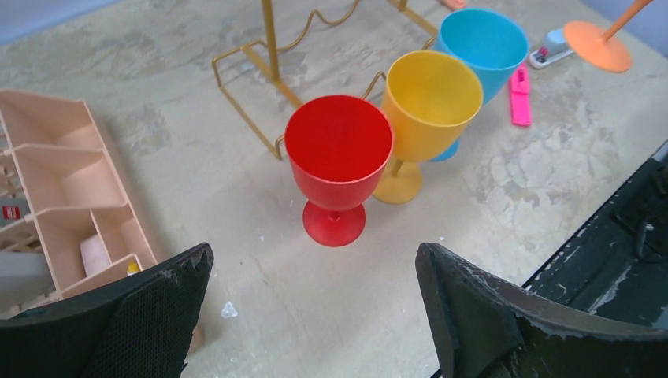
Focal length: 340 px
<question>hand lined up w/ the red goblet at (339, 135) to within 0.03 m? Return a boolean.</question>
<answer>False</answer>
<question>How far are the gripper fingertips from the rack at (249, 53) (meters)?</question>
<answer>0.40 m</answer>
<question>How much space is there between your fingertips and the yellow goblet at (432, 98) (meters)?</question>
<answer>0.25 m</answer>
